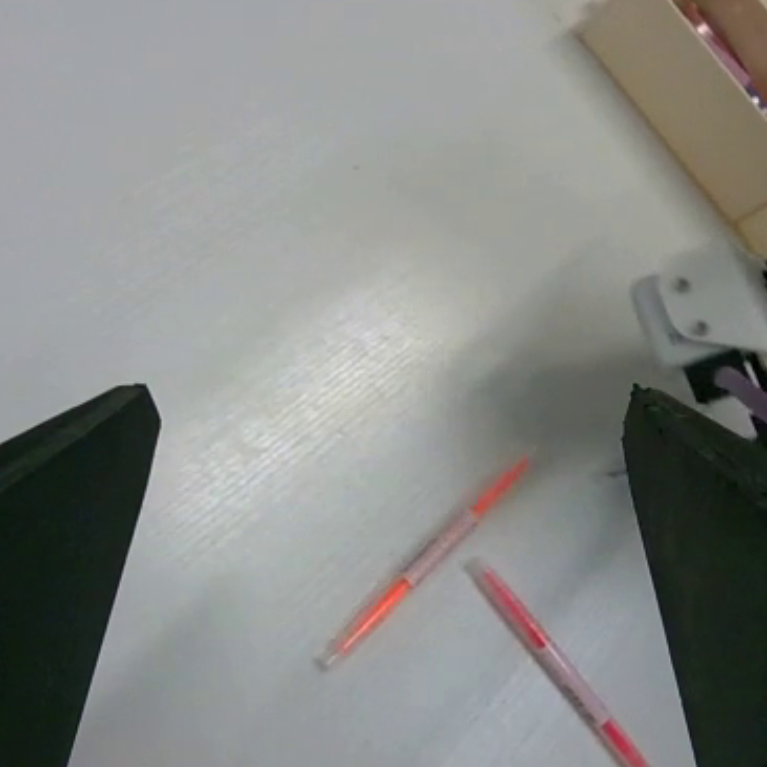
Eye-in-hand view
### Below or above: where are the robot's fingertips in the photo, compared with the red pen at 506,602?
above

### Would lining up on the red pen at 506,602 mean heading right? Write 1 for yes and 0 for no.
1

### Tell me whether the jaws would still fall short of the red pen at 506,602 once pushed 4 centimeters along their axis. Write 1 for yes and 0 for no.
1

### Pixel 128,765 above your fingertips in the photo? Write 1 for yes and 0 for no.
0

